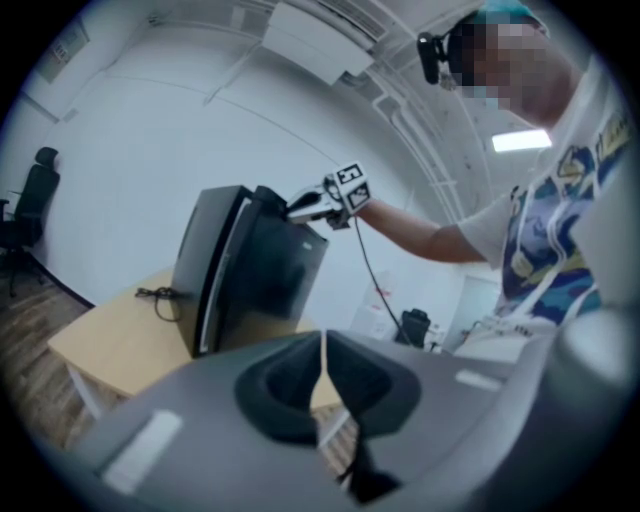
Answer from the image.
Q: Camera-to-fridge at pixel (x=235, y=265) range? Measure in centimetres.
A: The scene depth at the fridge at pixel (x=235, y=265) is 29.5 centimetres.
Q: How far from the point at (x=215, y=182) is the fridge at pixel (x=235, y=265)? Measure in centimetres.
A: The 3D distance between the fridge at pixel (x=235, y=265) and the point at (x=215, y=182) comes to 104.0 centimetres.
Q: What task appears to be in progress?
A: Handling or opening a box-shaped appliance
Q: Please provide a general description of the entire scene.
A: The photo shows an indoor room with white walls, in which a dark, box-shaped appliance stands on a light wooden table. A person wearing a head-mounted device and a patterned shirt reaches towards the appliance with a hand-held device bearing black-and-white markers. Part of a grey gripper fills the foreground, and dark chairs are visible in the background.
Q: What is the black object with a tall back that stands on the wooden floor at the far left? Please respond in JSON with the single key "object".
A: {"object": "office chair"}
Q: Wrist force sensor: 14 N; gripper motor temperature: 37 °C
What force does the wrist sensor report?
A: The wrist sensor reports a force of 14 N.
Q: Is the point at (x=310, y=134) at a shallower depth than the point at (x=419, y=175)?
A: yes
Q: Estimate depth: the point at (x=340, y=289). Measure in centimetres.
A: The depth of the point at (x=340, y=289) is 157.0 centimetres.
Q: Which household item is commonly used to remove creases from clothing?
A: A clothes iron
